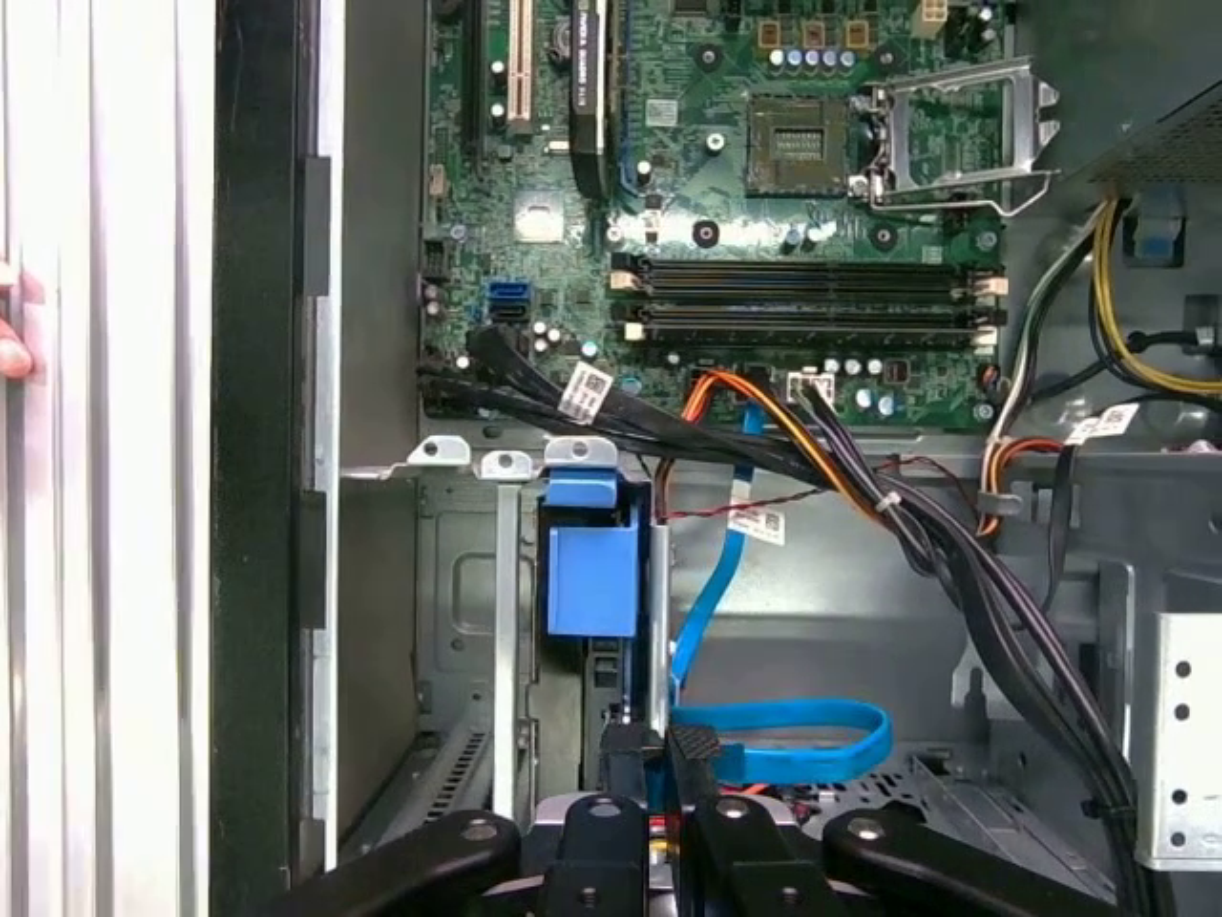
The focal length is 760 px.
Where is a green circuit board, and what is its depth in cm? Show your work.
Position in the image: (701, 90)
Opposite edges: (427, 200), (994, 217)
Apparent span = √((994 − 427)² + (217 − 200)²) = 567 px
Real span ≈ 24.1 cm
Depth = focal length × real span / apparent span = 760 × 24.1 / 567 = 32.3 cm
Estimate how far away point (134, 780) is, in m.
0.352
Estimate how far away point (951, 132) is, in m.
0.319
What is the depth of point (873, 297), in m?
0.312
